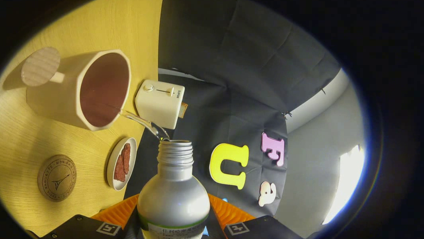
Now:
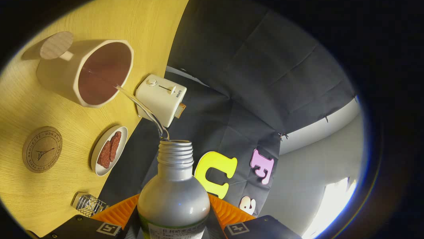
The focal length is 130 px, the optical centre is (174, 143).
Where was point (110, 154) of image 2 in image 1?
[124, 167]
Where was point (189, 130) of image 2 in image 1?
[194, 127]
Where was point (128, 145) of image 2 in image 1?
[139, 154]
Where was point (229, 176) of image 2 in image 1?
[244, 164]
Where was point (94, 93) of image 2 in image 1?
[99, 113]
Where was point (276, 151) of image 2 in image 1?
[284, 131]
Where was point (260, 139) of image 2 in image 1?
[265, 122]
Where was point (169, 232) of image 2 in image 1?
moved
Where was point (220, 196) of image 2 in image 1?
[239, 186]
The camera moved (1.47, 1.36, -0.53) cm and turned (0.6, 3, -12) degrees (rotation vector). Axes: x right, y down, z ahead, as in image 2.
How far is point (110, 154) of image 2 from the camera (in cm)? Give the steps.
In image 1: (124, 167)
Lens distortion: too large to triangulate
Depth ≈ 39.8 cm
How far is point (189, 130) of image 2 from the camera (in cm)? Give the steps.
In image 1: (194, 127)
Lens distortion: small
Without the rotation = (194, 127) rotated by (-0.6, -3, 12) degrees = (190, 132)
Disparity in y = 132 − 130 = 2 px, too small to triangulate
Depth ≈ 83.1 cm
